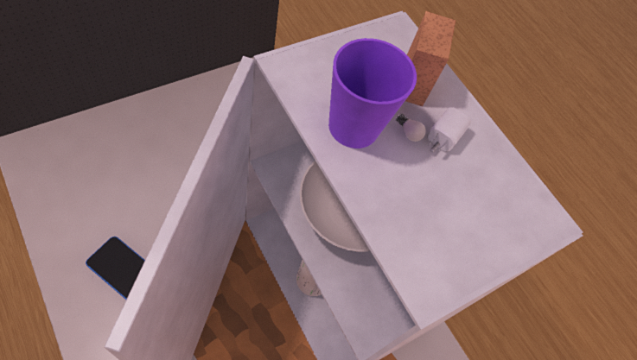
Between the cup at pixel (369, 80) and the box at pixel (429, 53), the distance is 69 mm.
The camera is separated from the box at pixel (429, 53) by 529 mm.
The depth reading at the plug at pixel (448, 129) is 553 mm.
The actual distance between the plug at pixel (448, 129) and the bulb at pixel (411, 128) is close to 40 mm.
